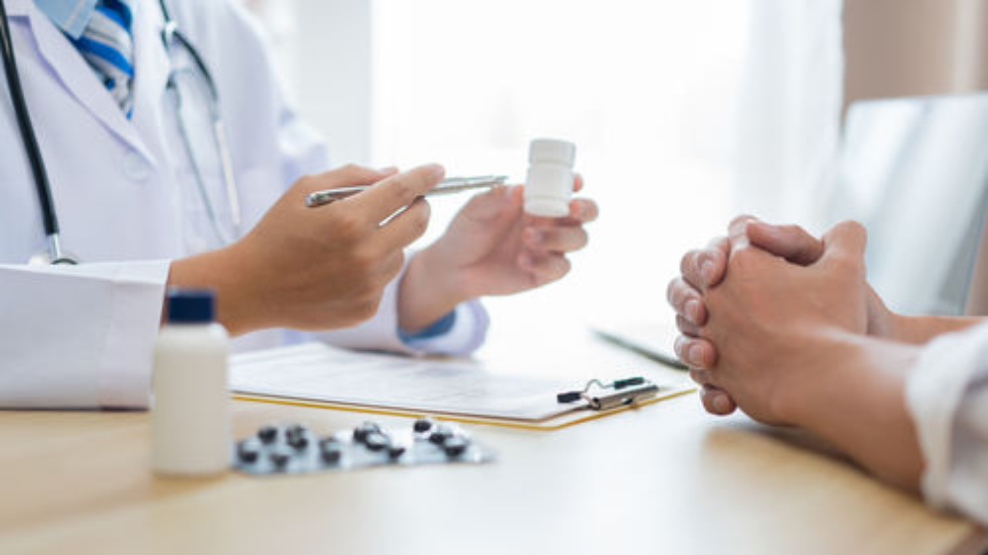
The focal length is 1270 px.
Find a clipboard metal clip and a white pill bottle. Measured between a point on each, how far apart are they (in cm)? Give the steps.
Clipboard metal clip: at (611, 394), depth ≈ 79.0 cm
White pill bottle: at (190, 390), depth ≈ 61.5 cm
Offset across the image ≈ 22.0 cm
Depth offset = 79.0 − 61.5 = 17.5 cm
Total distance = √(offset across the image² + depth offset²) = √(22.0² + 17.5²) = 28.1 cm
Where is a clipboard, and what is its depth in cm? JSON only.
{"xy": [423, 388], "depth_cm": 84.2}
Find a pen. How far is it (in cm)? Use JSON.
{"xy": [433, 192], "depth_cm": 85.4}
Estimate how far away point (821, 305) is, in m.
0.72
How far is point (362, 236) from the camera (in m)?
0.83
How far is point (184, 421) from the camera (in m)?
0.62
